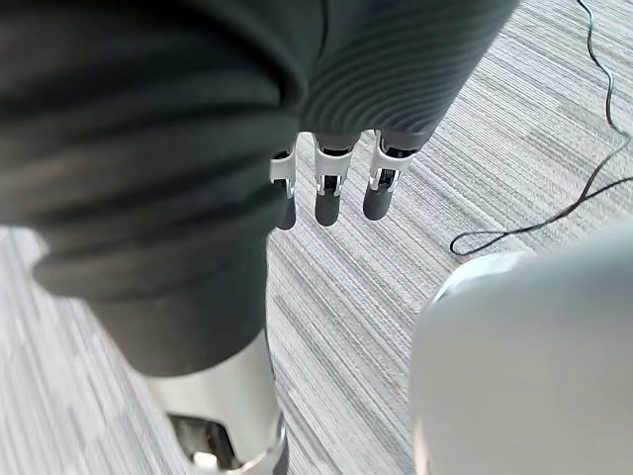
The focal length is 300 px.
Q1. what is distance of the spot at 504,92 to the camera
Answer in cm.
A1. 55.4 cm

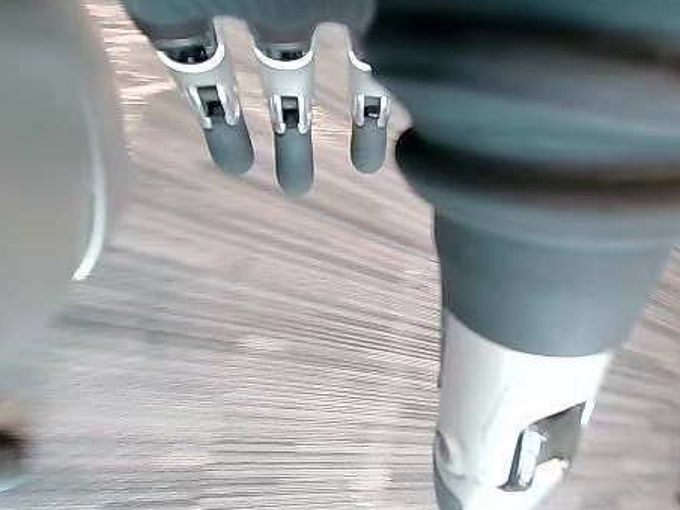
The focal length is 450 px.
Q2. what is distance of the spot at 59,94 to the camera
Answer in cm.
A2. 16.2 cm

